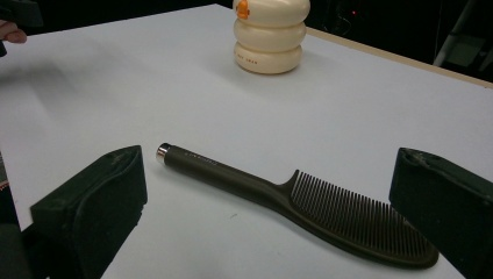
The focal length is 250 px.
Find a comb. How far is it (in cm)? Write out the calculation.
Pixel: (354, 221)
Opposite edges: (159, 149), (437, 254)
Span in the image = sqrt((437 - 159)^2 + (254 - 149)^2) = 297 px
Actual span: about 21.6 cm
Distance = focal length * actual span / span in the image = 250 * 21.6 / 297 = 18.2 cm
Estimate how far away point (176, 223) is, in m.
0.184
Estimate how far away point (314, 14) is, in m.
1.644
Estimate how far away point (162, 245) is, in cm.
17.2
